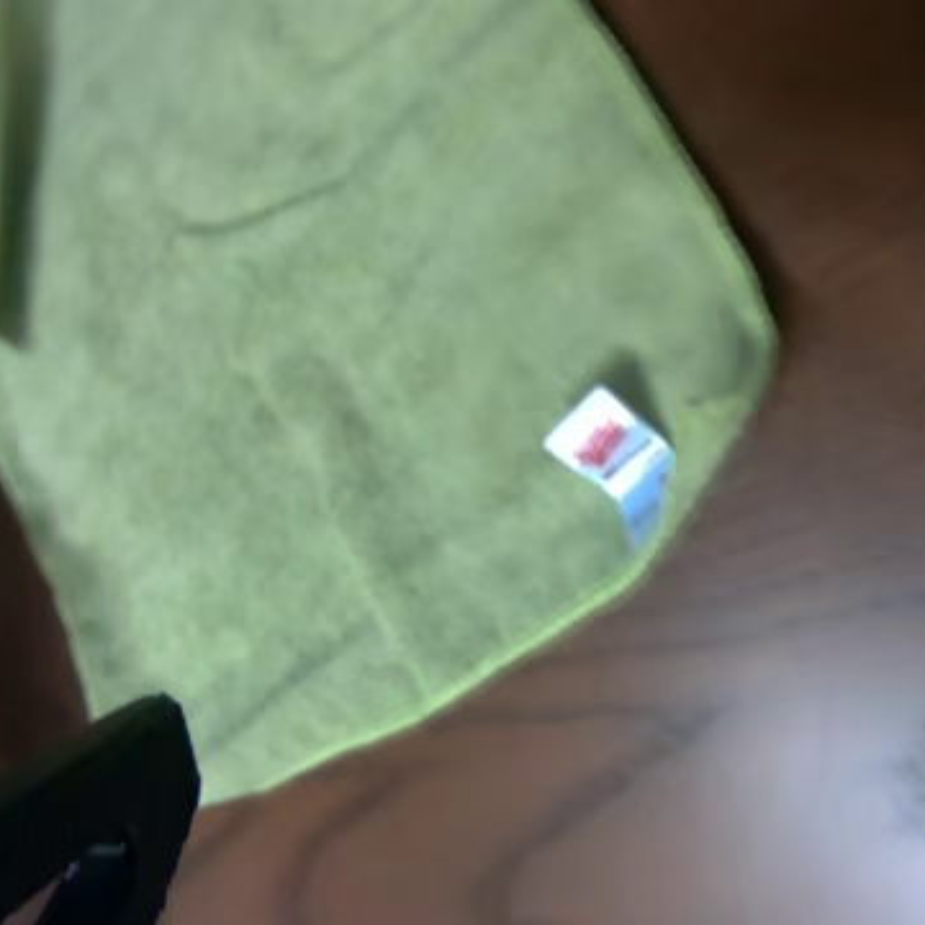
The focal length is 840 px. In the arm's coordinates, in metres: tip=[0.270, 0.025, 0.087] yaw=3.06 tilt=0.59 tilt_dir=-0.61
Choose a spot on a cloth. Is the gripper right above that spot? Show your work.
Cloth: at (332, 227)
Going straight down, the gripper lands at: (819, 565)
Error right in the image ≈ -0.142 m
Error up in the image ≈ 0.081 m
Image right, in the arm's axes = (cos(yaw), sin(yaw)) = (cos(3.06), sin(3.06)) = (-0.997, 0.082)
Image up, in the arm's axes = (-sin(yaw), cos(yaw)) = (-0.082, -0.997)
Move = error right * image right + error up * image up = -0.142 * (-0.997, 0.082) + 0.081 * (-0.082, -0.997) = (0.135, -0.092) m
New position = tip + move = (0.270, 0.025) + (0.135, -0.092) = (0.405, -0.067) m
Length of the move = sqrt(0.135^2 + (-0.092)^2) = 0.163 m
Lined up (within 0.02 m)? 0.163 >= 0.02, so no
